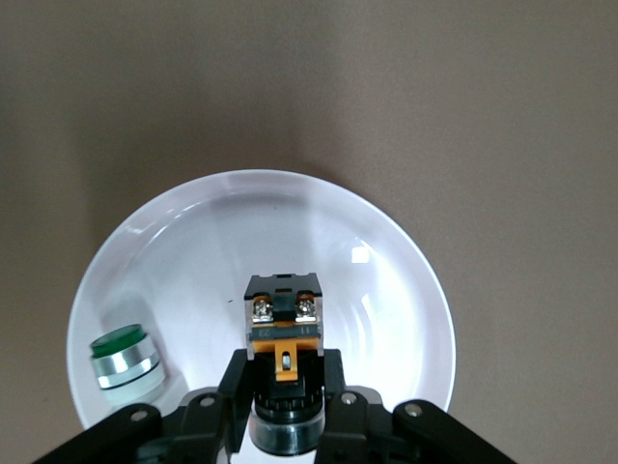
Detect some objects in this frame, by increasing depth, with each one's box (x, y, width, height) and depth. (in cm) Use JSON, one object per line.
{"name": "green push button", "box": [91, 324, 55, 35], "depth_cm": 16.6}
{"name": "white plate", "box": [68, 170, 387, 257], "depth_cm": 18.4}

